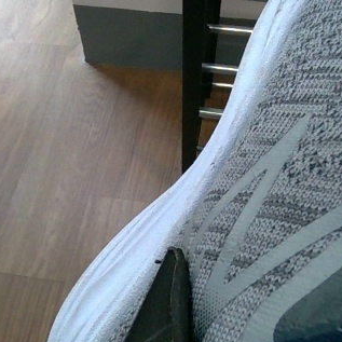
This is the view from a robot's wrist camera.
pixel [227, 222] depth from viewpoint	0.089 m
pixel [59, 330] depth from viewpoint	0.129 m
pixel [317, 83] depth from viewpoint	0.101 m
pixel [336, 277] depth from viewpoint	0.068 m
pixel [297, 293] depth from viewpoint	0.069 m
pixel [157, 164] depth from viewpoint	0.730 m
